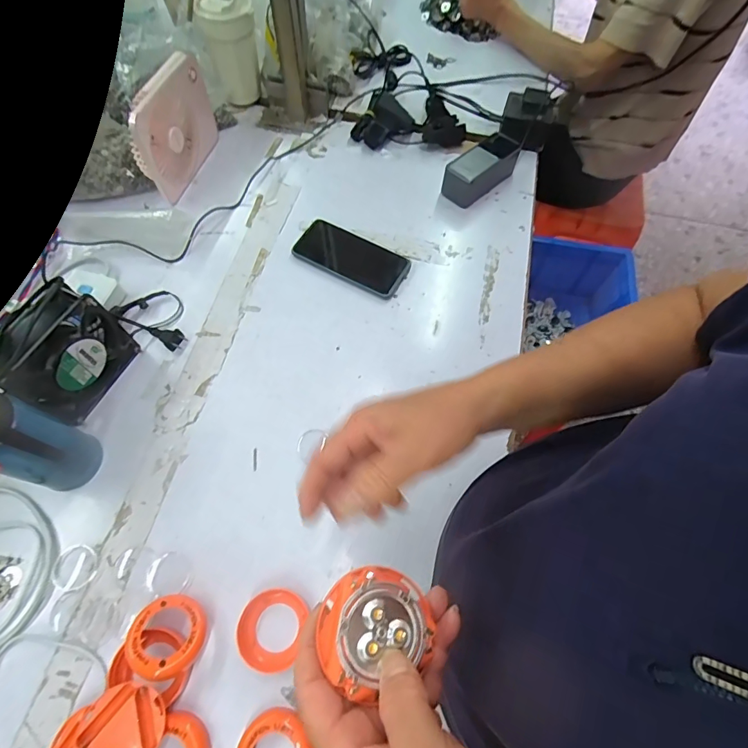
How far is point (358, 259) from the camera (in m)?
0.583
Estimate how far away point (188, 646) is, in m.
0.382
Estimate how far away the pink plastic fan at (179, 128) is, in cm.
61.5
